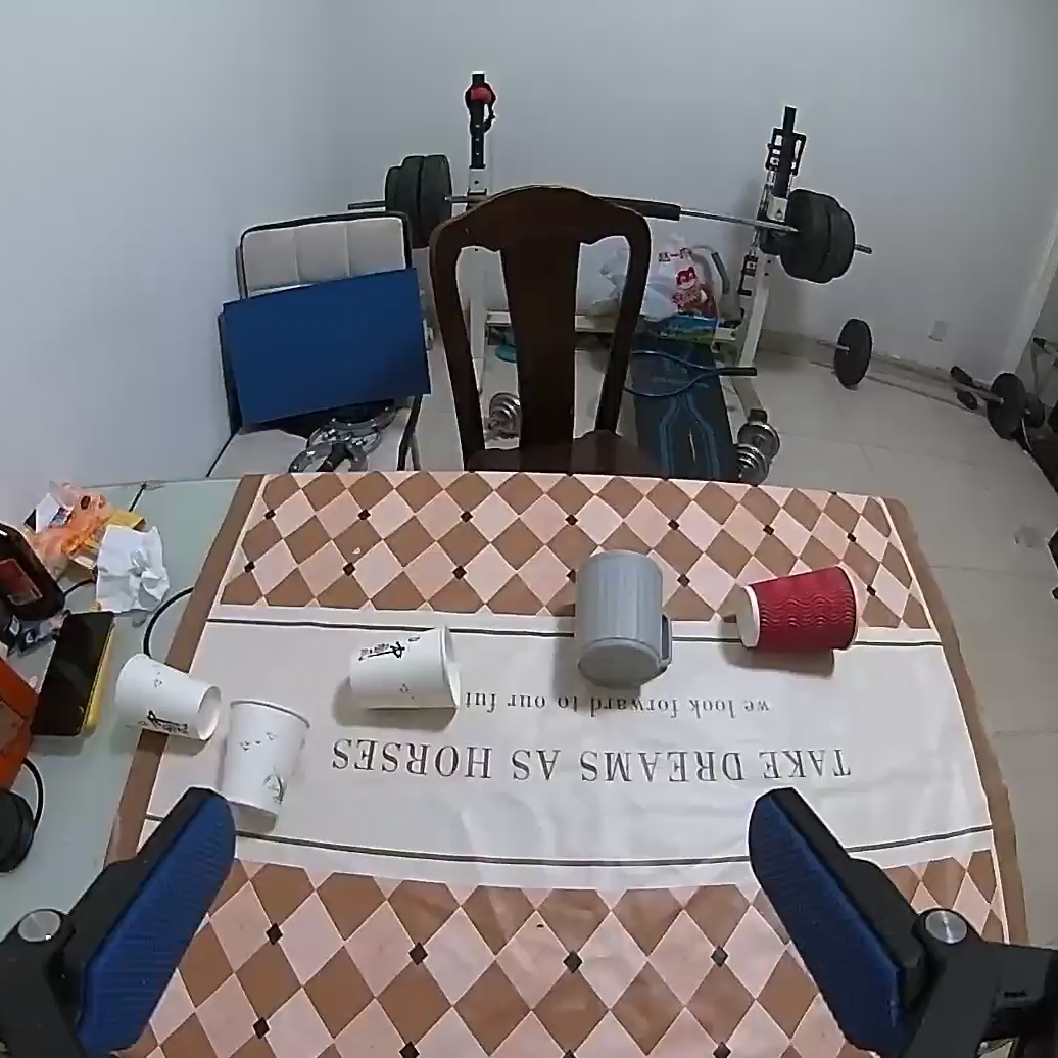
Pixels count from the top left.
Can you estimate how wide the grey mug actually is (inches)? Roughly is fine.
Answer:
Approximately 3 inches
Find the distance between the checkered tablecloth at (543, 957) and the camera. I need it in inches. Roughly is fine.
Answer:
Approximately 16 inches
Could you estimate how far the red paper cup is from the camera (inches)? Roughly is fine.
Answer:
Approximately 21 inches
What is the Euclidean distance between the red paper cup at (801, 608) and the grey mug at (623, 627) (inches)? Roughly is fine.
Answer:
Approximately 7 inches
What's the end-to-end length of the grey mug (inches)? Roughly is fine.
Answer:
Approximately 5 inches
